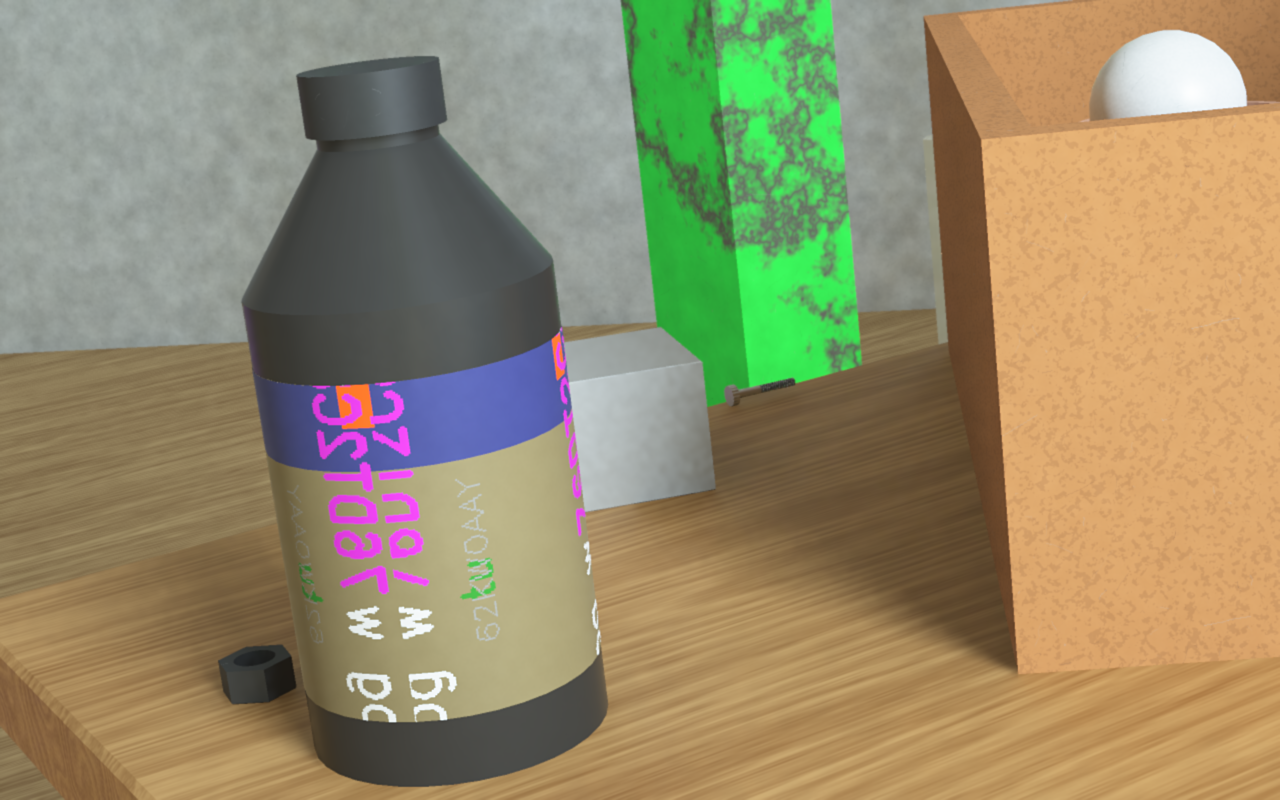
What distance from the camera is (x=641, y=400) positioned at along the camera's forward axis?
608mm

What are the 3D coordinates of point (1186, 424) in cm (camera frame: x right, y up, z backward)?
(11.7, -0.5, -44.4)

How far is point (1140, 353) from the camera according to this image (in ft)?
1.447

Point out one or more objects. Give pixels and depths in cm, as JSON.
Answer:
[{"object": "nut", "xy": [257, 674], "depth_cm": 49.4}, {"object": "bolt", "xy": [736, 395], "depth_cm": 70.6}]

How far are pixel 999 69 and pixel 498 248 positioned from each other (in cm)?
33.3

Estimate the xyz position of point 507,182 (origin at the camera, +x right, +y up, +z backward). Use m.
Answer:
(-0.270, 0.444, -4.233)

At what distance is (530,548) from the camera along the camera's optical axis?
1.428ft

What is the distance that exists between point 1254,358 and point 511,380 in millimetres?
157

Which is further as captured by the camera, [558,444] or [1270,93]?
[1270,93]

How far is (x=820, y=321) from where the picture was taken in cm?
195.4

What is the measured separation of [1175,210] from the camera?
17.02 inches

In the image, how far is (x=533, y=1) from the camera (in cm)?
411.3

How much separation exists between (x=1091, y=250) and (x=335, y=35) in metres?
3.939

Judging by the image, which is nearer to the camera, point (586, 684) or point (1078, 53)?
point (586, 684)

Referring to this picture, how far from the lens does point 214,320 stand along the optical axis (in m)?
4.498

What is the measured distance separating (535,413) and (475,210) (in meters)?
0.044

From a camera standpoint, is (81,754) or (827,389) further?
(827,389)

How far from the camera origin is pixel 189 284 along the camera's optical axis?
448.9 cm
